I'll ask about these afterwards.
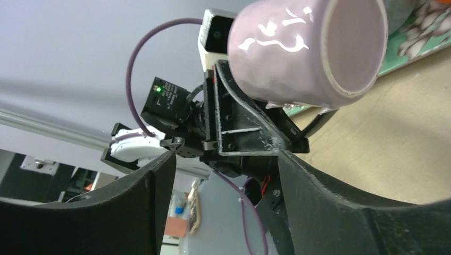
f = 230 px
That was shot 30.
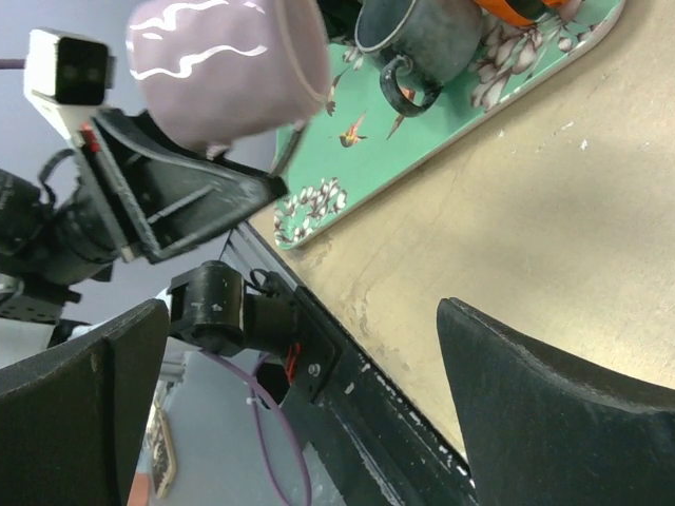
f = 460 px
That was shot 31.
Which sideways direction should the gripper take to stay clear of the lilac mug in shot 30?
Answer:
Left.
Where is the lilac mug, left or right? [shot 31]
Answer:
Left.
